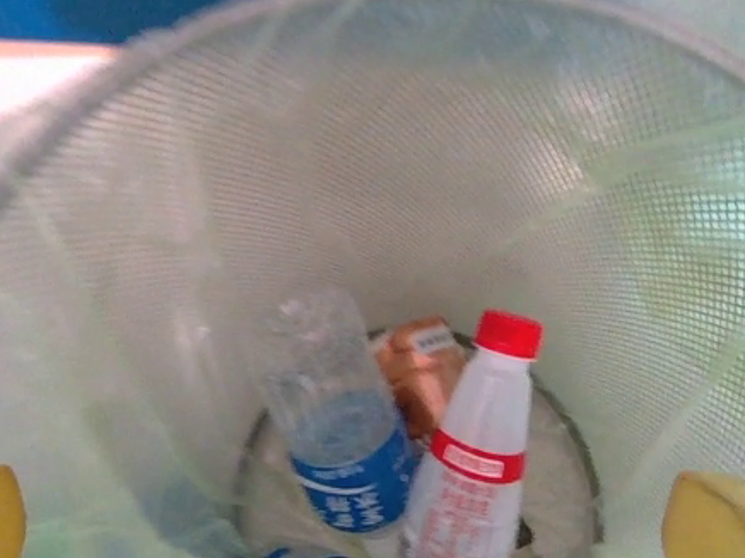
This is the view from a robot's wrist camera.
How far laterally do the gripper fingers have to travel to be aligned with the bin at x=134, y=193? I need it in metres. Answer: 0.068 metres left or so.
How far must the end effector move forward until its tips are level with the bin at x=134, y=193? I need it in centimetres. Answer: 13.5 centimetres from the fingertips.
